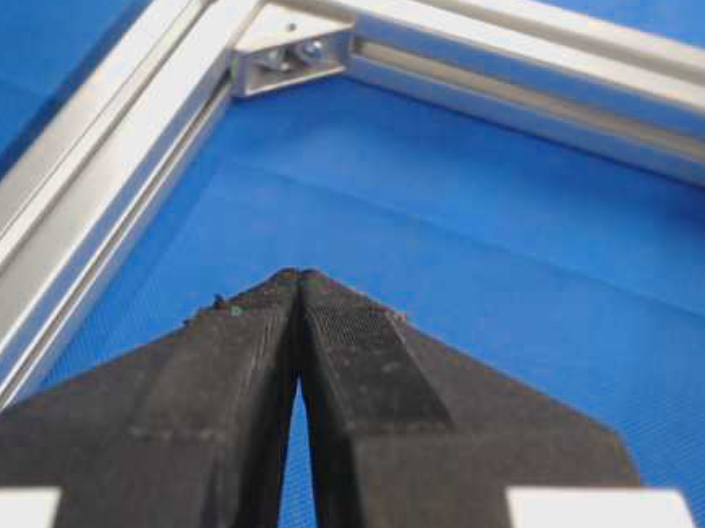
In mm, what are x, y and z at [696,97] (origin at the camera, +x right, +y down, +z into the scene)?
(95, -46, 293)

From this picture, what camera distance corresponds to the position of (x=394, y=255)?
0.289m

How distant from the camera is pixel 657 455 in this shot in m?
0.256

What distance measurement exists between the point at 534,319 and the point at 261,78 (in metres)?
0.112

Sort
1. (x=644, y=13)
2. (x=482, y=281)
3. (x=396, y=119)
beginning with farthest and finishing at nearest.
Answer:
(x=644, y=13) > (x=396, y=119) > (x=482, y=281)

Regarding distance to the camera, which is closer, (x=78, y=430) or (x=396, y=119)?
(x=78, y=430)

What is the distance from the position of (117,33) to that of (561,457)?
29.8cm

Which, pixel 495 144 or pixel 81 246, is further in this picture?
pixel 495 144

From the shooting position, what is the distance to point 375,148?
12.43 inches

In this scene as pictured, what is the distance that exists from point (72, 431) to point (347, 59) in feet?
0.852

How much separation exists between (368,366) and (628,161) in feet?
0.774

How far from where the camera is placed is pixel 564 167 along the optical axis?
0.317 meters

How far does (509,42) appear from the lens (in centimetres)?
30.1

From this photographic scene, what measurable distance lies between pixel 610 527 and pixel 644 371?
0.695ft

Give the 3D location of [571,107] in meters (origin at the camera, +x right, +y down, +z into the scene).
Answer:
(0.065, -0.047, 0.313)

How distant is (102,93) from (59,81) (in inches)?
1.80

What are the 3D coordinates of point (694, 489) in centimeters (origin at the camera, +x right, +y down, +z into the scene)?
(8.1, 5.4, 25.1)

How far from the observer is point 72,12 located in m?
0.348

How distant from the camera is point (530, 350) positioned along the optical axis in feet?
0.894

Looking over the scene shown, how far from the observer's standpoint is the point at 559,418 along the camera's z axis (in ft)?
0.270

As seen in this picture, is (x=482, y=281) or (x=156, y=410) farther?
(x=482, y=281)

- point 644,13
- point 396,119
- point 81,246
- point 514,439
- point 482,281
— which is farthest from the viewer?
point 644,13

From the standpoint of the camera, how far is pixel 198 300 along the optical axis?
272 millimetres
